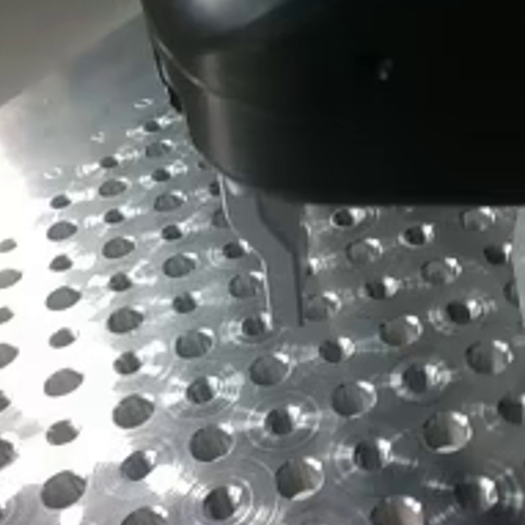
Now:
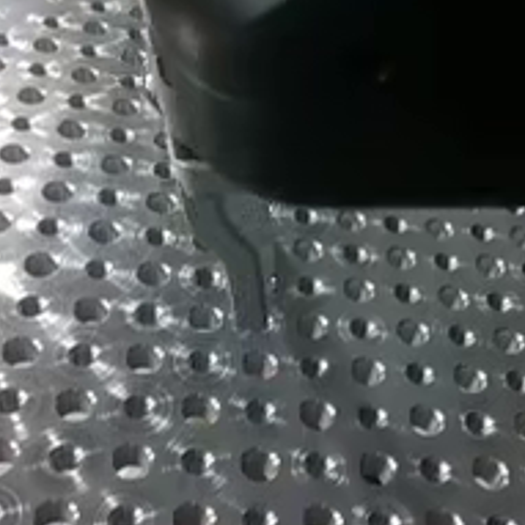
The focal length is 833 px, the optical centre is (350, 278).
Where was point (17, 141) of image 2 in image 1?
[124, 304]
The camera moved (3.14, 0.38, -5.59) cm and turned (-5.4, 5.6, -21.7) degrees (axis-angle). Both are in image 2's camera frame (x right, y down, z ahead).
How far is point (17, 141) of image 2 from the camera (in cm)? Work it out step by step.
In image 1: (124, 304)
Lens distortion: small
With the camera's turn undone = (124, 304) rotated by (5.4, -5.6, 21.7) degrees = (56, 122)
Parallax in x = 56 - 17 = 39 px
Pixels from centre = 56 - 350 = -294 px
Depth = (focal length * move right - pixels from centre * move ahead) / parallax = (833 * 3.14 - (-294) * (-5.59)) / 39 = (2615.62 - 1643.46) / 39 = 972.16 / 39 = 24.9 cm
